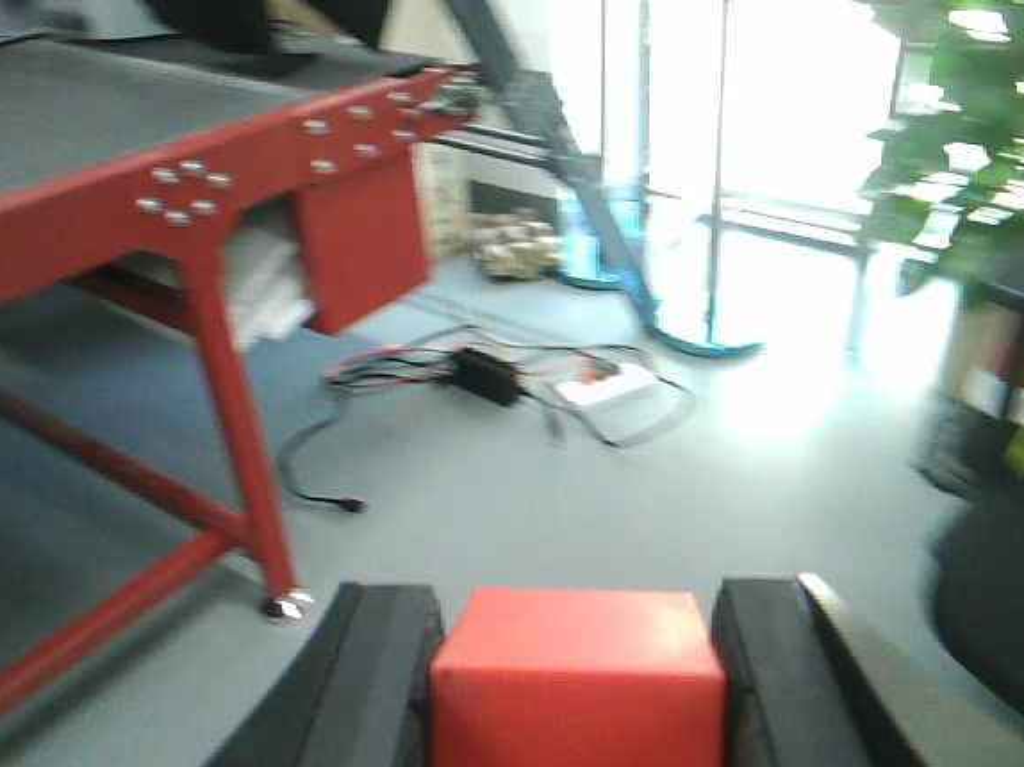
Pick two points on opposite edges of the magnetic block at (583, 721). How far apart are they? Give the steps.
Physical size: about 3.0 cm
Edge pixels: (432, 721), (723, 721)
Size in the image = 723 - 432 = 291 px
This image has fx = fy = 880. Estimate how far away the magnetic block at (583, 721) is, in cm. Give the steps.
Depth = focal length * physical size / size in the image = 880 * 3.0 / 291 = 9.1 cm
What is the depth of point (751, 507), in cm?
169.3
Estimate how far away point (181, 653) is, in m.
1.408
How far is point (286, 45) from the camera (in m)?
1.537
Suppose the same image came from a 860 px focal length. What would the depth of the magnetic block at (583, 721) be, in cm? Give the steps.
Depth = focal length * physical size / size in the image = 860 * 3.0 / 291 = 8.9 cm
